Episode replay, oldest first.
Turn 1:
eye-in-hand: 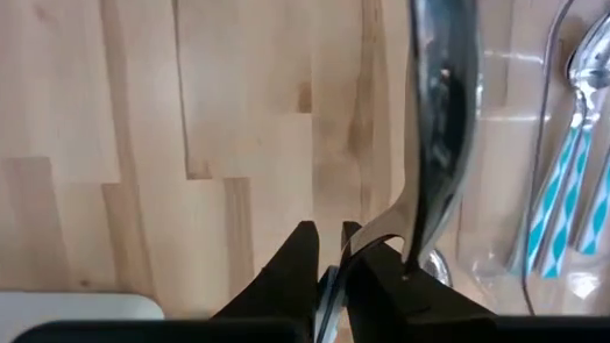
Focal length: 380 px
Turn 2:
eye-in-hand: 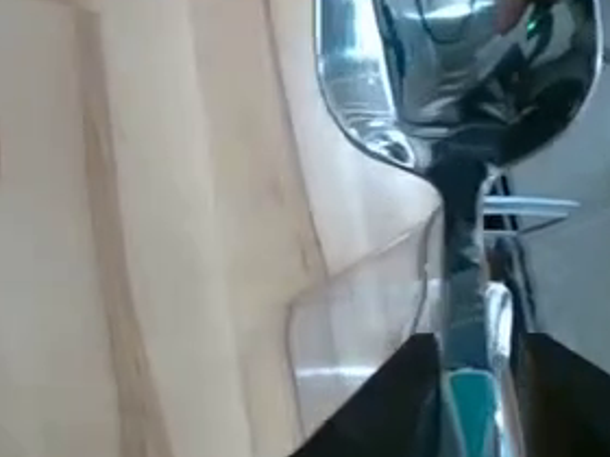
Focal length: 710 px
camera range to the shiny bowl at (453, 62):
11.5 cm
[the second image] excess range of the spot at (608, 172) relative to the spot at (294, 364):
193.6 cm
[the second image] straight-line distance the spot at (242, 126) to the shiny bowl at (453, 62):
25.3 cm
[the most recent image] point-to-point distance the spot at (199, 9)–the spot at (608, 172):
218.8 cm
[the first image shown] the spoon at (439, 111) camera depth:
6.5 cm
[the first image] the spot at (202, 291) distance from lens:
27.9 cm
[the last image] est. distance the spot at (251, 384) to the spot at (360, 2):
23.1 cm
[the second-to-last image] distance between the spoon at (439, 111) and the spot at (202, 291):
25.6 cm
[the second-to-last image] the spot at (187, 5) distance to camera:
23.8 cm
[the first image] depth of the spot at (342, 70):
25.9 cm
